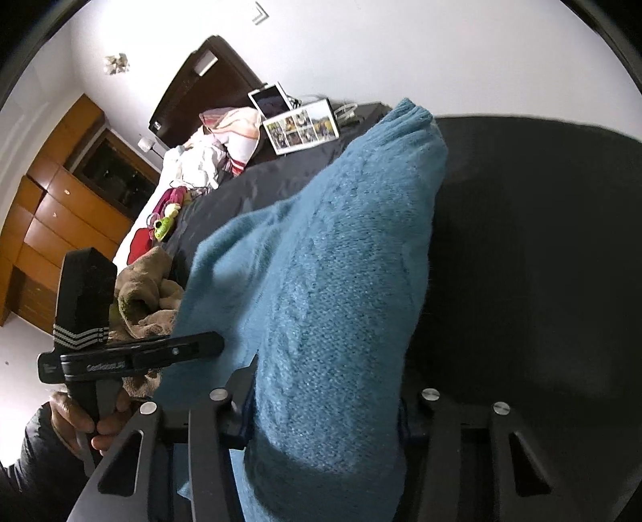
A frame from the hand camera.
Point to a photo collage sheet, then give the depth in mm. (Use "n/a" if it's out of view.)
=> column 301, row 126, 666 mm
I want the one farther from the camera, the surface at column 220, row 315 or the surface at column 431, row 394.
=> the surface at column 220, row 315
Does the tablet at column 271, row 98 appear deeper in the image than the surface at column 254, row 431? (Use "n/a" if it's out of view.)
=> yep
